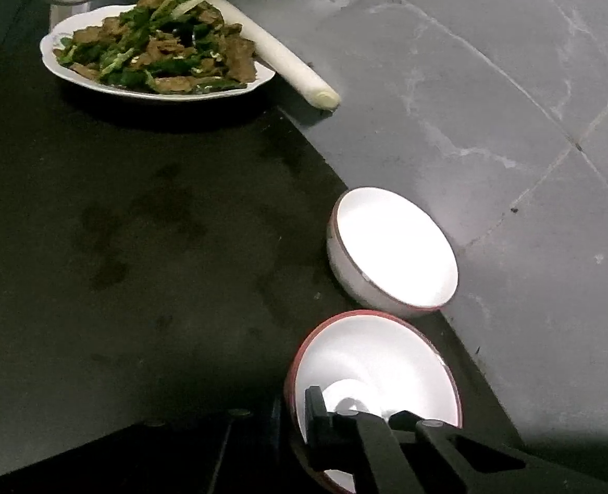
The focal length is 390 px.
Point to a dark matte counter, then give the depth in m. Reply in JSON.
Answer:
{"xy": [81, 268], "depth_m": 0.177}

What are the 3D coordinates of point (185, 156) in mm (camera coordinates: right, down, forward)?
(-81, -64, 254)

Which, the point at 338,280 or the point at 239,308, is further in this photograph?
the point at 338,280

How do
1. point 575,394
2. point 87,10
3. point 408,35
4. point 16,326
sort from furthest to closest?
point 87,10 > point 408,35 > point 575,394 > point 16,326

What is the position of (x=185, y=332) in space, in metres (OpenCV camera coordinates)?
(-0.058, 0.041, 0.179)

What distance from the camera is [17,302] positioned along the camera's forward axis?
15.1 centimetres

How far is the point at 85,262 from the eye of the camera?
0.588 feet

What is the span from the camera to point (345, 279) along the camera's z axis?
20.9cm

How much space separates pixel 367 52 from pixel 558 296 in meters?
0.21

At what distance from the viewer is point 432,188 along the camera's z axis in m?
0.25

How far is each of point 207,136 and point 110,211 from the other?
0.334ft

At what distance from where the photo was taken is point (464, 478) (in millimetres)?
62

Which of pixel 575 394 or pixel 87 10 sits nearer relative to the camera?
pixel 575 394

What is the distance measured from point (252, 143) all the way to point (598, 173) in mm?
237

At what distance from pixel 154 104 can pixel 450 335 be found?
267 millimetres

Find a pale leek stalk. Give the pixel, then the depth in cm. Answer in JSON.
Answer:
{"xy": [279, 70], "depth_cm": 29.3}

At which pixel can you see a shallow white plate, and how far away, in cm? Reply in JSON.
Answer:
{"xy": [154, 90], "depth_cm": 24.1}

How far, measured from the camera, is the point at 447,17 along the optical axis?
20.1 centimetres

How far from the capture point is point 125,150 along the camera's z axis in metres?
0.24

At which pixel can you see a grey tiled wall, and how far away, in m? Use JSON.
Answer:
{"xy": [549, 153], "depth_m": 0.180}

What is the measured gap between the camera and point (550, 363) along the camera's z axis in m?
0.20
